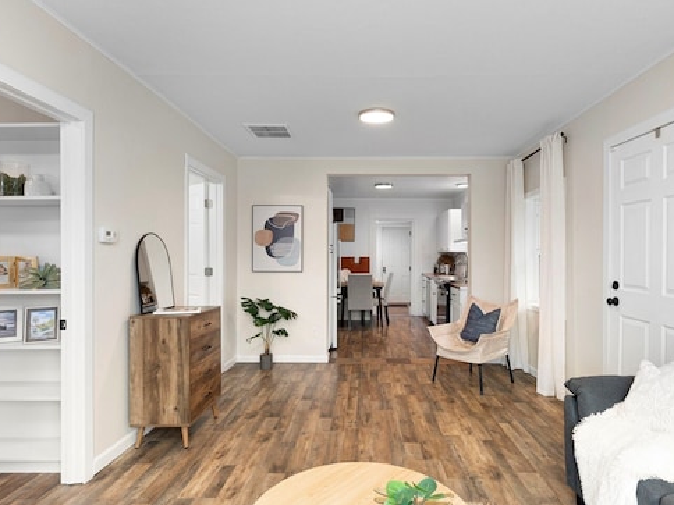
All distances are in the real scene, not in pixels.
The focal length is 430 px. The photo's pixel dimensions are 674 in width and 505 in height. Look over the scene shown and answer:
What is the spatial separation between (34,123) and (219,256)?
7.50 feet

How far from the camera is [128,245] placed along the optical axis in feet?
9.79

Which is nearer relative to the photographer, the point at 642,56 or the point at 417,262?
the point at 642,56

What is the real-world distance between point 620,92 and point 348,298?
208 inches

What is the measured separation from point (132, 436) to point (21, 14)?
2.54 m

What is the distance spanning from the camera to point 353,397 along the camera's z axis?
3.98 metres

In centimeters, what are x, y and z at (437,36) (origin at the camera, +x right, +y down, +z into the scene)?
(57, -120, 238)

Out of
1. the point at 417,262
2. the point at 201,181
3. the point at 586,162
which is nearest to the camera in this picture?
the point at 586,162

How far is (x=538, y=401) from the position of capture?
3789mm

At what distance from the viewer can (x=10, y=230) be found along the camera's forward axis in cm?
288

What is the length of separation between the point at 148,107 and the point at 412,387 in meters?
3.35

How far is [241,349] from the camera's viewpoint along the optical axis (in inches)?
210

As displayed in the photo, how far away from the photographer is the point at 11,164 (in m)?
2.79

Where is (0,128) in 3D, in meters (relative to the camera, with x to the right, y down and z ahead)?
(-2.08, -0.77, 2.79)

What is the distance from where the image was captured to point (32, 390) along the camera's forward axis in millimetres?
2744

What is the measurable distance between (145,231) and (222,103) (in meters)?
1.19

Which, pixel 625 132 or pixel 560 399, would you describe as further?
pixel 560 399

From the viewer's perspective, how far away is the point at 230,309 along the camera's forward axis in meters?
5.12

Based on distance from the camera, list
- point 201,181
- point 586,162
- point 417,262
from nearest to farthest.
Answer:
1. point 586,162
2. point 201,181
3. point 417,262

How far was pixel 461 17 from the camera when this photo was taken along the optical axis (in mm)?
2176

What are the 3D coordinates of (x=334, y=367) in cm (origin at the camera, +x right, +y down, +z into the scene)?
(-1, 133, 502)

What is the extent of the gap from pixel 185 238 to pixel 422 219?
6.46m

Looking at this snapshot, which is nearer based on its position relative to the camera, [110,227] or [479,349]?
[110,227]
